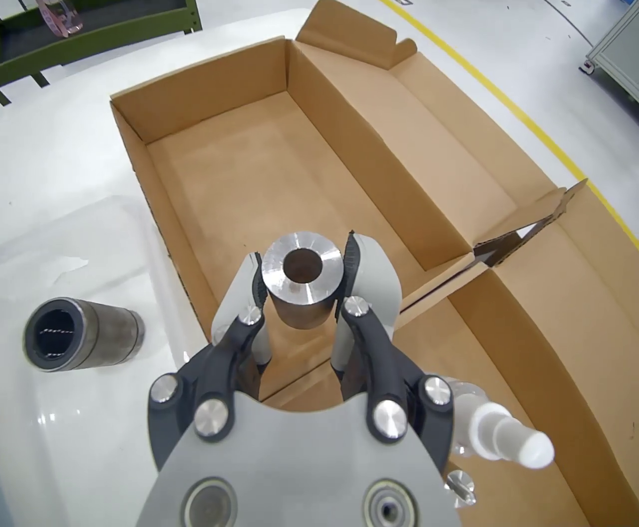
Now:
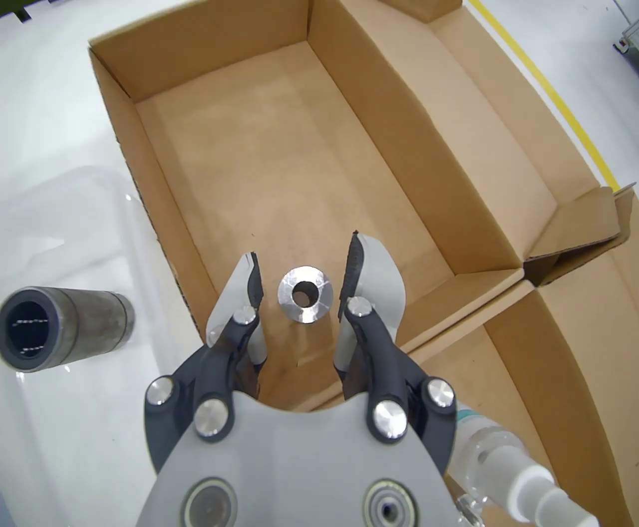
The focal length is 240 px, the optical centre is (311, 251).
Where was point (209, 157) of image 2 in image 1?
[208, 187]
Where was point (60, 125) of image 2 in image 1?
[80, 166]
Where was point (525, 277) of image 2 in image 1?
[478, 259]
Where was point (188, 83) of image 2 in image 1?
[191, 129]
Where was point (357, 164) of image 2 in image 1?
[333, 185]
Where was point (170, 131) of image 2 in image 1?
[175, 168]
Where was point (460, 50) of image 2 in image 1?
[417, 88]
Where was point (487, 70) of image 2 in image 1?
[443, 102]
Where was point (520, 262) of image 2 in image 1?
[471, 248]
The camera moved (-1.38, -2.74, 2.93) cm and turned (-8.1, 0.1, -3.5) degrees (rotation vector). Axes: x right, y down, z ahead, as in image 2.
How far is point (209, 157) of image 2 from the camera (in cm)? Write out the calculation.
Same point in image 1: (208, 187)
Lens distortion: small
Without the rotation = (208, 187) rotated by (8.1, -0.1, 3.5) degrees = (208, 142)
Parallax in y = 142 − 157 = -15 px
Pixels from centre = 142 − 251 = -109 px
Depth = (focal length × move down − pixels from centre × move ahead) / parallax = (240 × (-2.74) − (-109) × 2.93) / (-15) = (-657.6 − (-319.37)) / (-15) = -338.23 / (-15) = 22.5 cm
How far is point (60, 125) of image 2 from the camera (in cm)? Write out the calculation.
Same point in image 1: (80, 166)
Lens distortion: too large to triangulate
Estimated depth ≈ 22.9 cm
